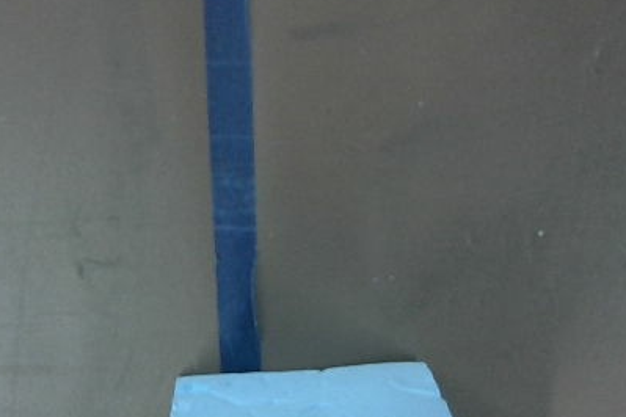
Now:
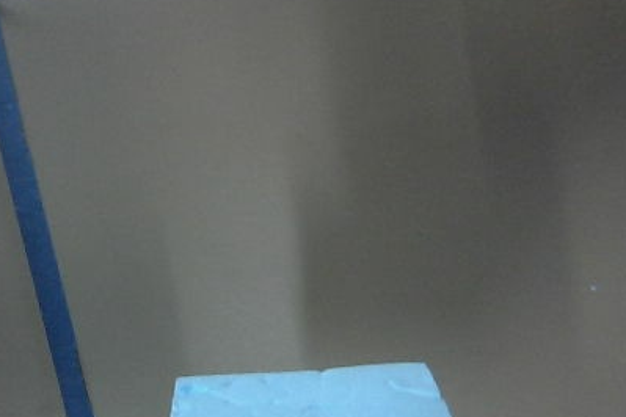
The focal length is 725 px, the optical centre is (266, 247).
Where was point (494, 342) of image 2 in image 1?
out of view
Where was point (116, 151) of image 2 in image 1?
out of view
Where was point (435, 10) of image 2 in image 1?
out of view
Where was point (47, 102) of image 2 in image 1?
out of view
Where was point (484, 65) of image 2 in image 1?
out of view
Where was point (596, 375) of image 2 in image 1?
out of view
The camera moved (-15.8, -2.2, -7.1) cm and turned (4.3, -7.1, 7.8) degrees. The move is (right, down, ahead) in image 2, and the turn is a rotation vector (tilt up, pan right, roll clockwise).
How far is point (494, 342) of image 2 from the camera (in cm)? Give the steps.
In image 1: out of view, so can't triangulate
Depth by eye ≈ 24.5 cm
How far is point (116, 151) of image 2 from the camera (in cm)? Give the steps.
In image 1: out of view, so can't triangulate
Depth by eye ≈ 24.0 cm
